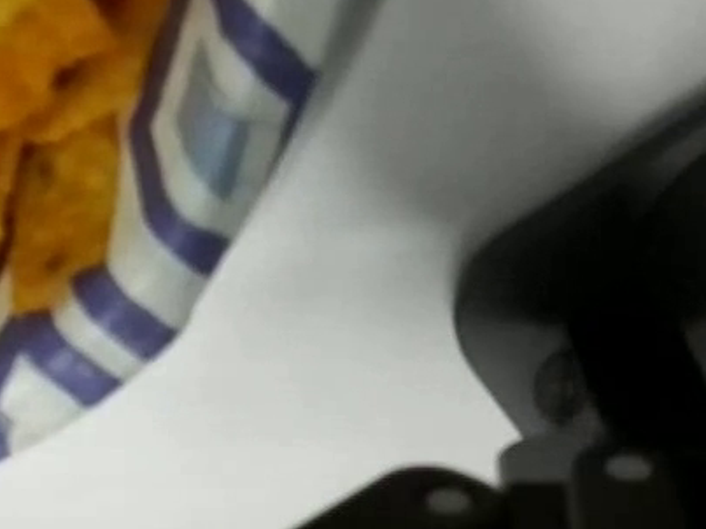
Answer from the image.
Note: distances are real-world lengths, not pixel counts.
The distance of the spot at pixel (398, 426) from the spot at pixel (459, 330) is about 2 cm.
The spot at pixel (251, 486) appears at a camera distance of 18 cm.
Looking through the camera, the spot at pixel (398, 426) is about 18 cm away.
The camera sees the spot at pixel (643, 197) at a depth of 16 cm.
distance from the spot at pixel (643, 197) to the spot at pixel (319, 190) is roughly 4 cm
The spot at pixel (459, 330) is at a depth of 17 cm.
